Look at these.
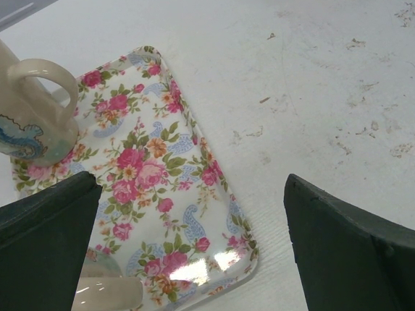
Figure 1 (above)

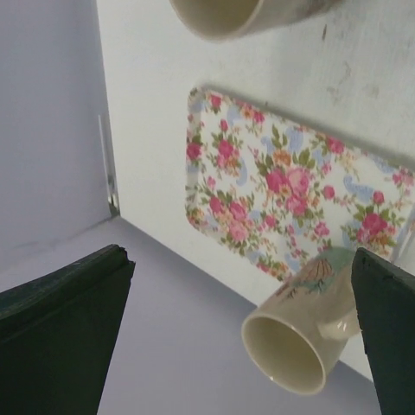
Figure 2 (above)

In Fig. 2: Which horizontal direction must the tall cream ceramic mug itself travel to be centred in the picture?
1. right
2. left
2
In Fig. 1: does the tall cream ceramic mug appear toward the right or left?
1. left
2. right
1
